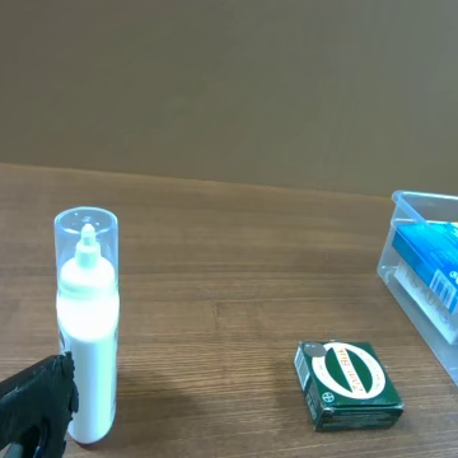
- required jaw opening for the green box @ [350, 395]: 2.6 inches
- the green box @ [350, 395] distance to camera: 11.3 inches
